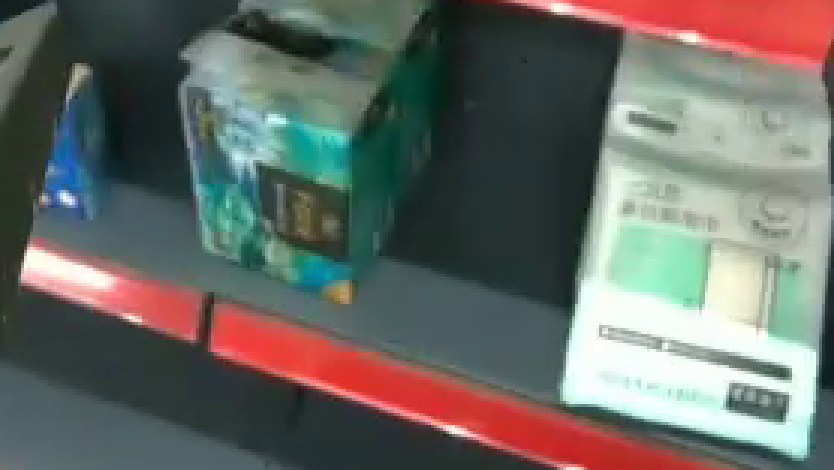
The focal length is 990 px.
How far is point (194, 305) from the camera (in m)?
0.762
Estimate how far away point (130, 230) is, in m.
0.805
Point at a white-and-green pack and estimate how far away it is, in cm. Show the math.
Position in the image: (706, 236)
Endpoints: (588, 223), (825, 265)
Span in pixels = √((825 − 588)² + (265 − 223)²) = 241 px
Real span ≈ 17.4 cm
Depth = focal length × real span / span in pixels = 990 × 17.4 / 241 = 71.5 cm
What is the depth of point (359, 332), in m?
0.745
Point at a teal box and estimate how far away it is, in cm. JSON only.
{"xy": [311, 76], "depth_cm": 67.0}
